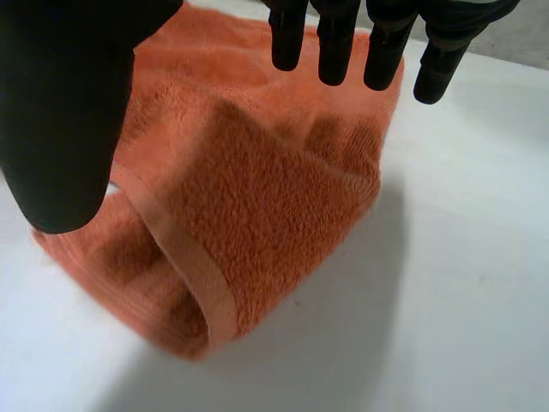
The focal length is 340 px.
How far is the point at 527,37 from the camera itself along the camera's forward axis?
0.569m
